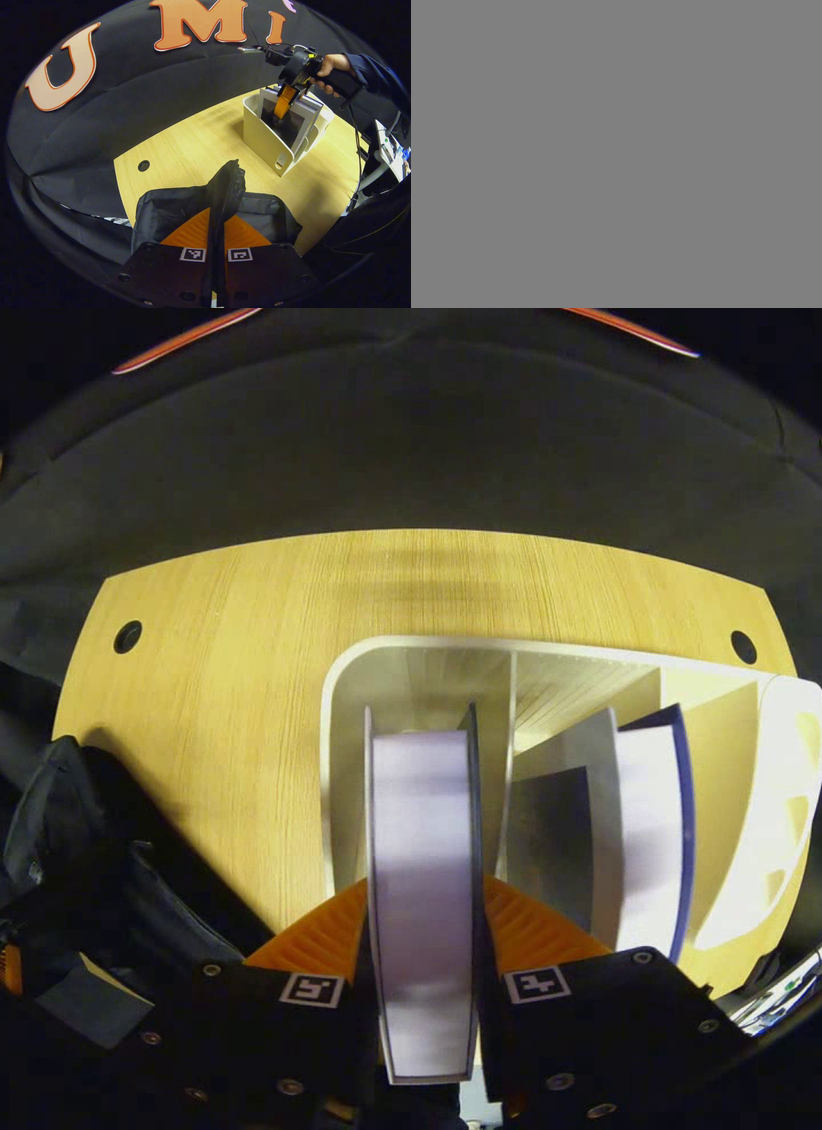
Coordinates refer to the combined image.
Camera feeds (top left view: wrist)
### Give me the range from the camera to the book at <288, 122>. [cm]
30

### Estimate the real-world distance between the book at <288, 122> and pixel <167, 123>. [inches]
20

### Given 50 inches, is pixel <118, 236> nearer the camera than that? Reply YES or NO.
YES

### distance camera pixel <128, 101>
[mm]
407

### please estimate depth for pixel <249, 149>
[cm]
51

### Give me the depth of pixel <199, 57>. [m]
0.39

